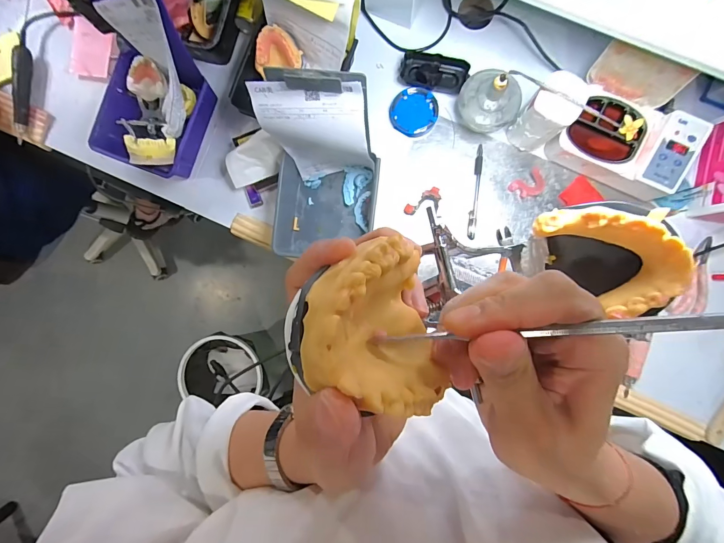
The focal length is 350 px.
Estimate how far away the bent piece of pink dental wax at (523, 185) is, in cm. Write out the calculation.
Edge pixels: (509, 191), (541, 171)
Physical size ≈ 6.3 cm
Apparent size = √((541 - 509)² + (191 - 171)²) = 38 px
Depth = focal length × physical size / apparent size = 350 × 6.3 / 38 = 58.0 cm
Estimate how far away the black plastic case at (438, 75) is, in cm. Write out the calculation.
Edge pixels: (399, 65), (466, 79)
Physical size ≈ 11.4 cm
Apparent size = √((466 - 399)² + (79 - 65)²) = 68 px
Depth = focal length × physical size / apparent size = 350 × 11.4 / 68 = 58.7 cm
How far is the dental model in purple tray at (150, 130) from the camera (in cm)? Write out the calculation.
Edge pixels: (137, 56), (153, 166)
Physical size ≈ 18.1 cm
Apparent size = √((153 - 137)² + (166 - 56)²) = 111 px
Depth = focal length × physical size / apparent size = 350 × 18.1 / 111 = 57.1 cm
